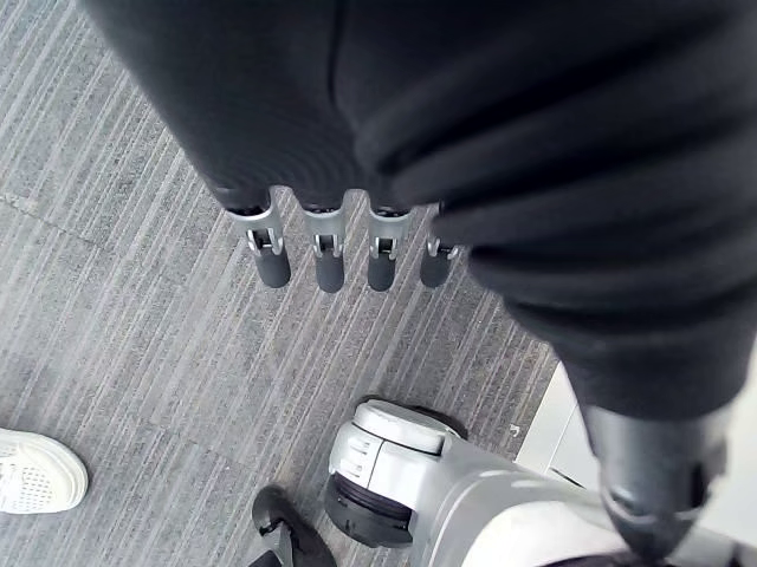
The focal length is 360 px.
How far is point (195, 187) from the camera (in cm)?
55.9
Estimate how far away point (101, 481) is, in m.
0.559
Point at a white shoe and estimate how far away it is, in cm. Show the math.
Pixel: (43, 477)
Opposite edges: (43, 436), (43, 512)
Apparent size = 512 - 436 = 76 px
Actual size ≈ 11.4 cm
Depth = focal length × actual size / apparent size = 360 × 11.4 / 76 = 54.0 cm
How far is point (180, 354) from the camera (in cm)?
55.9
